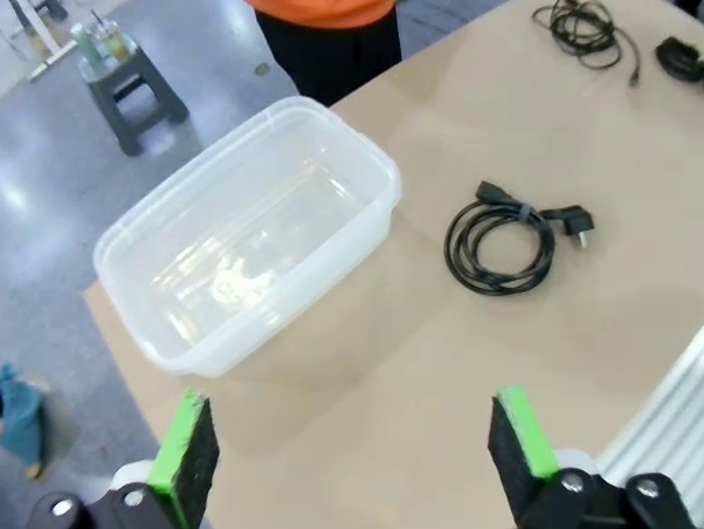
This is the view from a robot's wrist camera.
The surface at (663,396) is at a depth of 597 millimeters.
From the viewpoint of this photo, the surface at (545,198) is 613 millimeters away.
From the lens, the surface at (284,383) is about 550 millimeters away.
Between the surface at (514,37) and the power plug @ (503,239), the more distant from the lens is the surface at (514,37).
